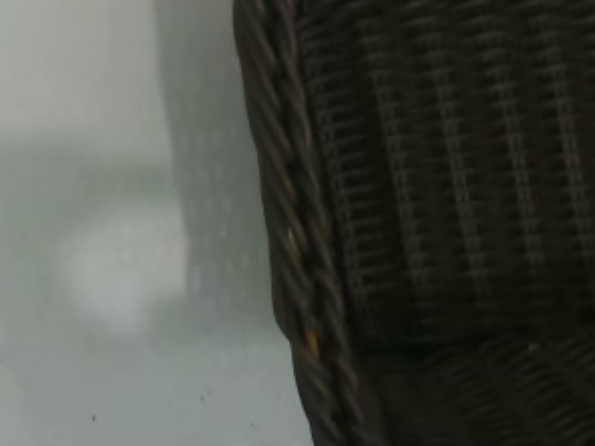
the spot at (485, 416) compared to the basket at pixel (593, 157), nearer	spot at (485, 416)
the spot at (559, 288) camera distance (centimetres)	43.4
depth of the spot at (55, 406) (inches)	16.2
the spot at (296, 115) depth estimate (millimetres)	331
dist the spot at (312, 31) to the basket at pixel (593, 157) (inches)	4.3
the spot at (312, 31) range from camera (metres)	0.417
